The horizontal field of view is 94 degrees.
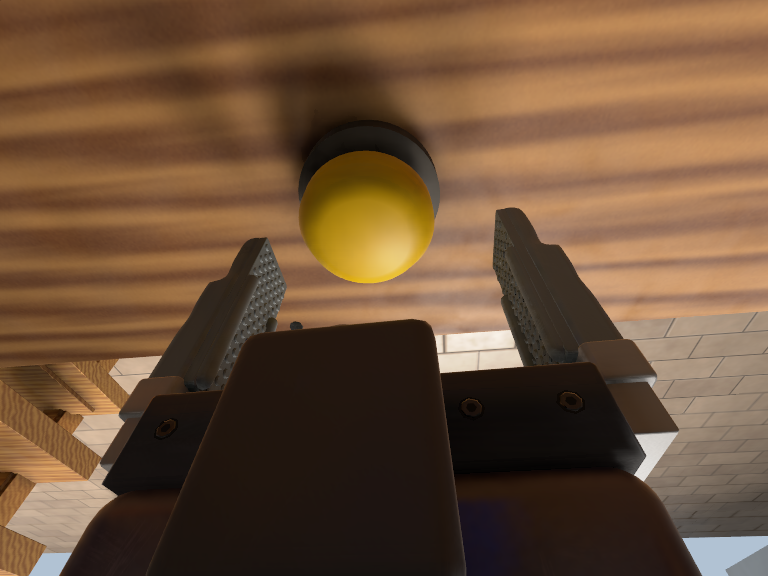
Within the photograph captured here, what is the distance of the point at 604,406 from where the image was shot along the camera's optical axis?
6.4cm

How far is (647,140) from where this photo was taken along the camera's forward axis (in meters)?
0.16

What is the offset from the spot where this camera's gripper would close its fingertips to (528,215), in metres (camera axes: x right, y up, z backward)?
(0.076, 0.022, -0.031)

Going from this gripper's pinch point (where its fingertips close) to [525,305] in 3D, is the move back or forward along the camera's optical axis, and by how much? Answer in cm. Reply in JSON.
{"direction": "back", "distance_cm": 4.1}

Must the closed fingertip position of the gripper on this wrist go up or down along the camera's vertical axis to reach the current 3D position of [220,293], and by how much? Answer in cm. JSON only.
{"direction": "down", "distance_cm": 1.8}

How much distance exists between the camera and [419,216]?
0.461 ft

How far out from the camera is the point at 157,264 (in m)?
0.21

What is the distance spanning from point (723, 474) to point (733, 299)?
301.7 cm

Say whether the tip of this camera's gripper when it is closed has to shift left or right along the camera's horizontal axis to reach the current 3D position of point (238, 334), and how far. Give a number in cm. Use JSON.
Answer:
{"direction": "left", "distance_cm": 4.9}

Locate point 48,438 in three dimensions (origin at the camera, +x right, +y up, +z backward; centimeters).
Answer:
(-78.0, -35.0, -83.5)

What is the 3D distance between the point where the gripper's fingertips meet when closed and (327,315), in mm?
93

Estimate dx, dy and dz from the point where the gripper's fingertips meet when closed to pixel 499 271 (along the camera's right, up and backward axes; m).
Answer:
(0.047, -0.010, 0.012)

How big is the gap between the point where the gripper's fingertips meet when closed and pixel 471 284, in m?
0.08

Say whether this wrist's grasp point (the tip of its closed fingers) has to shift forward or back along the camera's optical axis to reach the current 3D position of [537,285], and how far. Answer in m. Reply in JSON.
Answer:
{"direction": "back", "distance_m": 0.052}

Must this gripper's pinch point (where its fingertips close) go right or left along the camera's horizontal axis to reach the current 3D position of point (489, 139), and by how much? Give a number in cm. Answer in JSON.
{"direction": "right", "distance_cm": 4.9}

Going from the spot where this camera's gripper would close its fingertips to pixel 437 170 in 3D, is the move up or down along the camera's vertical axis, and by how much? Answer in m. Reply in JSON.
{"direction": "up", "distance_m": 0.041}

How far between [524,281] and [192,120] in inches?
6.17

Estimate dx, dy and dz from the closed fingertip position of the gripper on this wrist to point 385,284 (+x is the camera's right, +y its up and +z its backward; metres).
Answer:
(0.001, -0.014, -0.062)

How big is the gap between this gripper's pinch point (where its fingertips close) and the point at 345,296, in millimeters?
75

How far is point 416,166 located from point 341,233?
48 mm
